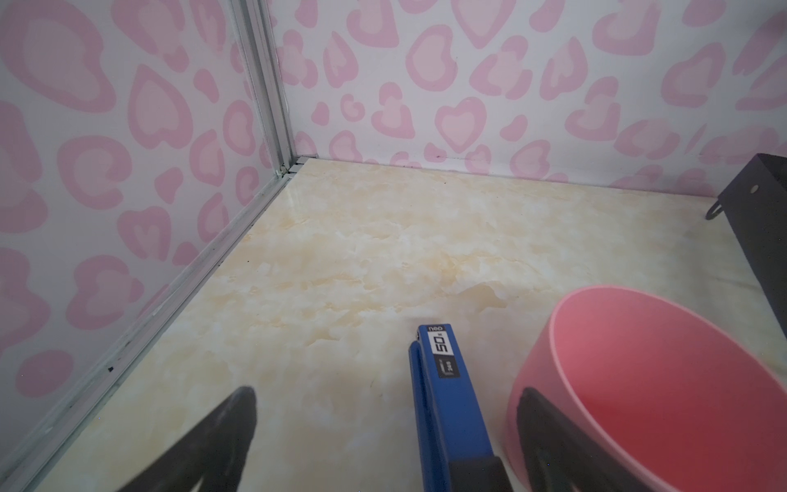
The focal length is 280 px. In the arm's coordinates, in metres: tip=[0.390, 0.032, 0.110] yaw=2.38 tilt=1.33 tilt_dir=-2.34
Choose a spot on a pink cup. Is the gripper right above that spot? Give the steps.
Pink cup: at (664, 383)
Spot straight below the gripper: (378, 482)
Error right in the image ≈ 0.146 m
Error up in the image ≈ 0.024 m
Image right, in the arm's axes = (cos(yaw), sin(yaw)) = (cos(2.38), sin(2.38)) = (-0.724, 0.690)
Image up, in the arm's axes = (-sin(yaw), cos(yaw)) = (-0.690, -0.724)
Move = error right * image right + error up * image up = 0.146 * (-0.724, 0.690) + 0.024 * (-0.690, -0.724) = (-0.122, 0.083) m
New position = tip + move = (0.390, 0.032) + (-0.122, 0.083) = (0.268, 0.115) m
Distance to move = sqrt((-0.122)^2 + 0.083^2) = 0.148 m
Lined up (within 0.02 m)? 0.148 >= 0.02, so no
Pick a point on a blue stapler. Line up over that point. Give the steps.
Blue stapler: at (443, 383)
Spot straight below the gripper: (378, 482)
Error right in the image ≈ 0.038 m
Error up in the image ≈ 0.033 m
Image right, in the arm's axes = (cos(yaw), sin(yaw)) = (cos(2.38), sin(2.38)) = (-0.724, 0.690)
Image up, in the arm's axes = (-sin(yaw), cos(yaw)) = (-0.690, -0.724)
Move = error right * image right + error up * image up = 0.038 * (-0.724, 0.690) + 0.033 * (-0.690, -0.724) = (-0.050, 0.002) m
New position = tip + move = (0.390, 0.032) + (-0.050, 0.002) = (0.340, 0.034) m
Distance to move = sqrt((-0.050)^2 + 0.002^2) = 0.050 m
Lined up before the move (within 0.02 m)? 0.050 >= 0.02, so no
